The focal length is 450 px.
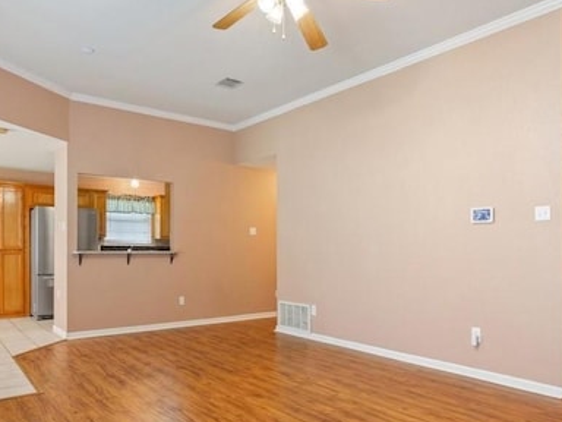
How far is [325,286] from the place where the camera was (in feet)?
16.9

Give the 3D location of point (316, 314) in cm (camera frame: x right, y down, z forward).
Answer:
(42, 122, 524)

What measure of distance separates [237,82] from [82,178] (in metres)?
2.32

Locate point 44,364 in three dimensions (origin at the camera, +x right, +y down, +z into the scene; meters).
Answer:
(-2.21, 1.44, 4.21)

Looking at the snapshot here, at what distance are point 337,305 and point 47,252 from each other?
4697mm

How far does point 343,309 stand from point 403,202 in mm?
1381

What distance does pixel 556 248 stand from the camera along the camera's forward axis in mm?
3179

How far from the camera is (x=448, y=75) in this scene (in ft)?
13.2

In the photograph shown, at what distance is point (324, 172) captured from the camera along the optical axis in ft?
17.3

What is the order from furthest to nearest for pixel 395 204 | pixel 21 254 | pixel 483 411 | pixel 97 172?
pixel 21 254
pixel 97 172
pixel 395 204
pixel 483 411

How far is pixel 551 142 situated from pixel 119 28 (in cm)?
346

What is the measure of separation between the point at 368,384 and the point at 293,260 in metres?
2.34

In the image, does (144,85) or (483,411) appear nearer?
(483,411)

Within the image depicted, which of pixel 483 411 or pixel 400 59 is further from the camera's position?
pixel 400 59

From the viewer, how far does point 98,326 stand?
5.51m

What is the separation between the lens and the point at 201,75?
482 centimetres

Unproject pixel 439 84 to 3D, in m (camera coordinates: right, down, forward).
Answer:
(1.42, -1.12, 4.09)

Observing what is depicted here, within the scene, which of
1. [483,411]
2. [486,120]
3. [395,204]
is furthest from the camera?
[395,204]

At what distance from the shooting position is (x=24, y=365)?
4.18 meters

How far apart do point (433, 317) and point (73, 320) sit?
4069 mm

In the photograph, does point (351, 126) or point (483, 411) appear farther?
point (351, 126)

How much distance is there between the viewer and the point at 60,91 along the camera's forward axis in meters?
5.32

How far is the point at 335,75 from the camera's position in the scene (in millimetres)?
4823
